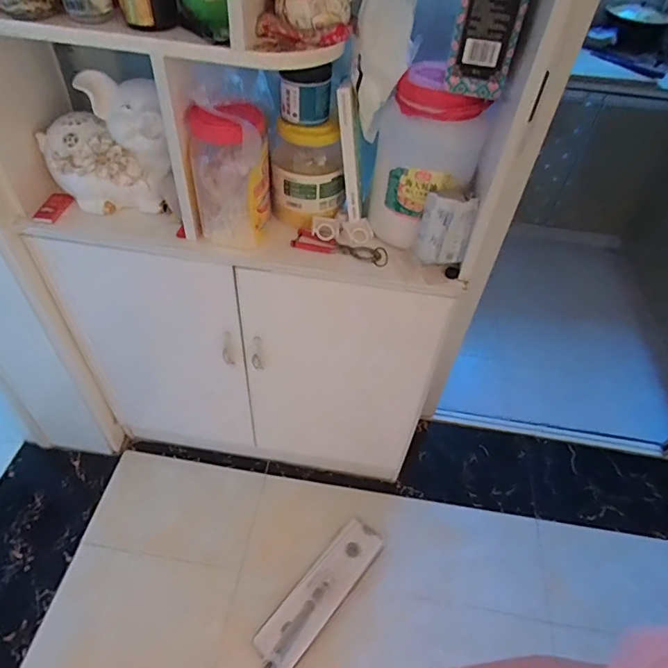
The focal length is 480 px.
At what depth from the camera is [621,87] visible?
1808 mm

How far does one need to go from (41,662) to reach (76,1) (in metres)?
1.285

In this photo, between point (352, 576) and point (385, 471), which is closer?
point (352, 576)

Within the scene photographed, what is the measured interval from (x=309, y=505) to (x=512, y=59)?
114.1 centimetres

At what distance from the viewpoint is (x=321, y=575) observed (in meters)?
1.206

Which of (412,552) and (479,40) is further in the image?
(412,552)

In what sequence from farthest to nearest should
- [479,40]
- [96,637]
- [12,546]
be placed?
[12,546] > [96,637] > [479,40]

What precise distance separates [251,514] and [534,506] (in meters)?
0.821

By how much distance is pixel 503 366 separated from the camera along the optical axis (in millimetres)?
1786

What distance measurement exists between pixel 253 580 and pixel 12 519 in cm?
65.5

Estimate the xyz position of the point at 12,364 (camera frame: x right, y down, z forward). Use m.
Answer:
(-0.766, 0.074, 1.142)

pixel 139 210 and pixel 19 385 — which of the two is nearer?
pixel 139 210

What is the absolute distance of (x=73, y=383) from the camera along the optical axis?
116.2 centimetres

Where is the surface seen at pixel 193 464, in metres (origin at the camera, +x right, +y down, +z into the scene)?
(-0.394, 0.367, 1.343)

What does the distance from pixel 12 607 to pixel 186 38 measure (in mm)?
1277

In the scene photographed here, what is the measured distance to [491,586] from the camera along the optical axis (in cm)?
126.1

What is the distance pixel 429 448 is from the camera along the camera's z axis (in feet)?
4.919

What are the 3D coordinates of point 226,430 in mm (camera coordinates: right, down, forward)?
(-306, 272, 1356)

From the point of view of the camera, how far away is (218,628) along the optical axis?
1178mm

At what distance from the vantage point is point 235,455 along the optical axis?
4.756 ft

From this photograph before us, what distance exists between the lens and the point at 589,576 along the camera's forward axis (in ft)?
4.165

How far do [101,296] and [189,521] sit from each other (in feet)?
2.074

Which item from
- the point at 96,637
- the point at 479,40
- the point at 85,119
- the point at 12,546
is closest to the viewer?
the point at 479,40
